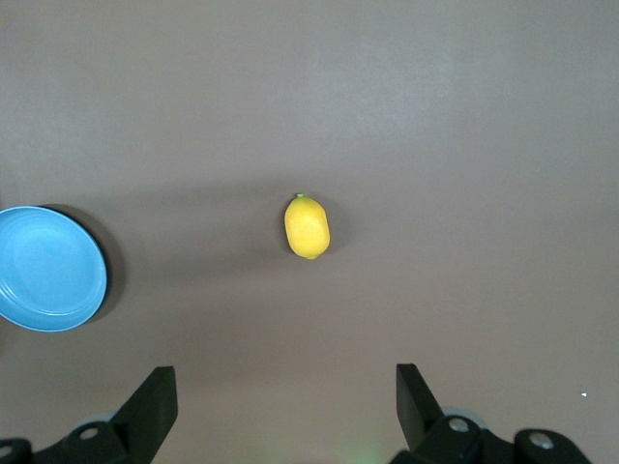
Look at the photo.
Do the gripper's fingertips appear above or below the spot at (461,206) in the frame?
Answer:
below
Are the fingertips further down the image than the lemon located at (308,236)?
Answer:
yes
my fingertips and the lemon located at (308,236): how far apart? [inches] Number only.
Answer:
14
